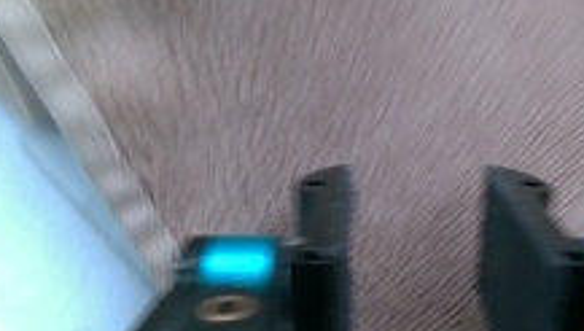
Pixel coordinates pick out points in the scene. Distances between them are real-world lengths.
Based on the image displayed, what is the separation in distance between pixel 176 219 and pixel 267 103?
3.1 cm

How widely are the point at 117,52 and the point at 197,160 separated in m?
0.029

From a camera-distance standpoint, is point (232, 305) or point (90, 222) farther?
point (90, 222)

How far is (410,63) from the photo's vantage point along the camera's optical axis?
12.8 centimetres

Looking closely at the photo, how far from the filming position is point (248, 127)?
4.68 inches

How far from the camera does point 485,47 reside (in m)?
0.128

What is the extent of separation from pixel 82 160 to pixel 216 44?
36 mm

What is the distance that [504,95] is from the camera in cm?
12.2

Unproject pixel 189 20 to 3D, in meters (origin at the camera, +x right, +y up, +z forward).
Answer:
(-0.021, 0.031, 0.127)

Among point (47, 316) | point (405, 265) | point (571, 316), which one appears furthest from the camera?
point (47, 316)

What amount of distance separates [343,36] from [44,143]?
0.068 metres

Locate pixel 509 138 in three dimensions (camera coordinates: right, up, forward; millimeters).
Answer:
(45, 6, 116)

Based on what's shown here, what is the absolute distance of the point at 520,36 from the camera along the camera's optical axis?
12.9 centimetres

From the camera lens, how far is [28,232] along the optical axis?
0.419 ft

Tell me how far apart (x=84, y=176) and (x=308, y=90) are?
48mm

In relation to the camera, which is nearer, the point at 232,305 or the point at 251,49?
the point at 232,305

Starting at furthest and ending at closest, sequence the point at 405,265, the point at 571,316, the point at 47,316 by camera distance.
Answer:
the point at 47,316 > the point at 405,265 > the point at 571,316

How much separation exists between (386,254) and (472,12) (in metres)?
0.066

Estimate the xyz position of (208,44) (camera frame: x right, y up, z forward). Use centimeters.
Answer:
(-1.7, 2.5, 12.5)

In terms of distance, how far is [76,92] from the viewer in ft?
0.389

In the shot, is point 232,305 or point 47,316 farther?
point 47,316

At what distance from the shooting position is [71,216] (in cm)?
12.8

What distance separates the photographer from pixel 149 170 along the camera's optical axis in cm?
11.1
